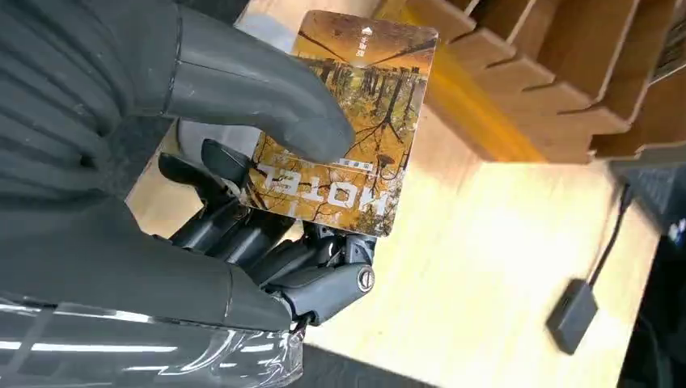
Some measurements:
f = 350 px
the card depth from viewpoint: 12.8 cm
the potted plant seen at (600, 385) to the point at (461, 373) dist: Not found
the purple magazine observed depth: Not in frame
